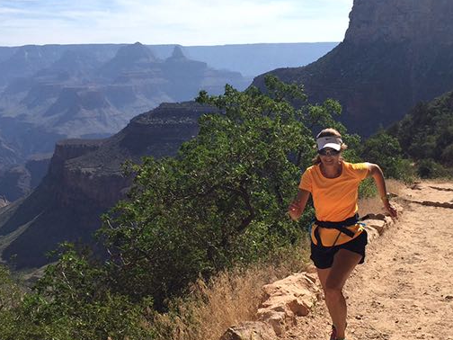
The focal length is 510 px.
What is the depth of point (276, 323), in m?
5.062
